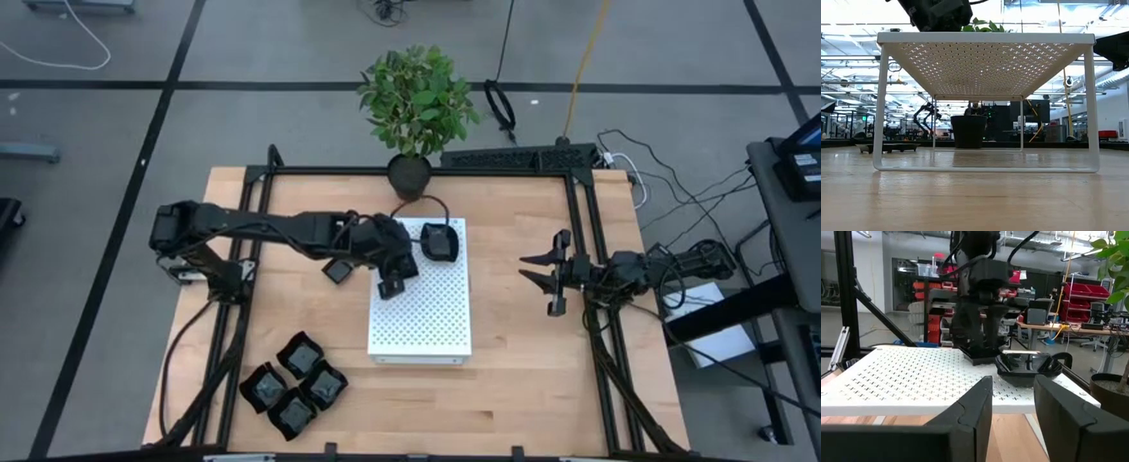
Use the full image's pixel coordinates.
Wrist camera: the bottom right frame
Of the two, the point at (1022, 431) and the point at (874, 296), which one is farther back? Return JSON.
=> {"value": "point at (874, 296)"}
Need to know the nearer one: the gripped square dish at (978, 353) or the point at (1034, 330). Return JSON.
=> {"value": "gripped square dish at (978, 353)"}
how far is it the point at (1034, 330) to the gripped square dish at (978, 353)
[m] Return JSON.
=> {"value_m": 1.985}
Need depth of the point at (989, 382) from the camera. [m] Return JSON.
=> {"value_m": 0.096}
Straight-line distance, the point at (1033, 302) to the point at (874, 296)? [m] Return JSON.
=> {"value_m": 3.649}
What's the as-the-crow-flies distance from the point at (989, 382) to the point at (933, 357)? [m] Return JSON.
=> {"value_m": 0.275}
what is distance of the point at (933, 357) to the camera
[m] Return JSON.
=> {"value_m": 0.360}
